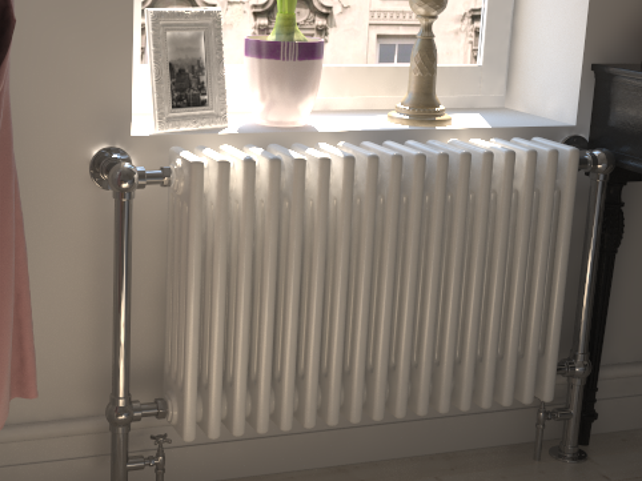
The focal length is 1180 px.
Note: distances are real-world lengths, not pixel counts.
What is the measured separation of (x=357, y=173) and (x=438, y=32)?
0.57 meters

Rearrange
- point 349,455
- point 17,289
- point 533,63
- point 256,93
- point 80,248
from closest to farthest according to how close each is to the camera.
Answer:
point 17,289
point 80,248
point 256,93
point 349,455
point 533,63

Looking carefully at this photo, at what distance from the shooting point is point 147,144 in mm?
2115

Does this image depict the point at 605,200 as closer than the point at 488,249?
No

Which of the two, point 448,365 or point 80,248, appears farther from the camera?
point 448,365

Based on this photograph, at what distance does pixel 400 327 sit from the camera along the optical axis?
2251mm

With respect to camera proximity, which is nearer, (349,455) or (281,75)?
(281,75)

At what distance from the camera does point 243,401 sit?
2.14m

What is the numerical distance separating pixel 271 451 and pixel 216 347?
14.5 inches

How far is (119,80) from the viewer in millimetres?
2065

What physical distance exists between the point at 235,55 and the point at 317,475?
2.86 feet

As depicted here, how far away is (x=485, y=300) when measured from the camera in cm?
235

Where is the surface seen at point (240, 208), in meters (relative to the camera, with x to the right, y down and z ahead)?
(-0.14, -0.06, 2.05)

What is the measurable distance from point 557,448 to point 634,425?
0.25 metres

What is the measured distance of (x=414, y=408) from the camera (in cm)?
232

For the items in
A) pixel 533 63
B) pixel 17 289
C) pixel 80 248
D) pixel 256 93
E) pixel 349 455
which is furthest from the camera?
pixel 533 63

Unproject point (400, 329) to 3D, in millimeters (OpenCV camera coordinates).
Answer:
(148, 168, 2251)

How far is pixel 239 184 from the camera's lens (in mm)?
2054

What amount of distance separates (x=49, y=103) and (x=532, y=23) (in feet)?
3.68

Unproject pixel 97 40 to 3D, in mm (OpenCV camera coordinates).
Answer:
(-391, -351, 2031)

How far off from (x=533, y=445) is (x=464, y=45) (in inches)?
34.9

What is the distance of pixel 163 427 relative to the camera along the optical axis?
226 cm

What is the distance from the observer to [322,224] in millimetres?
2117
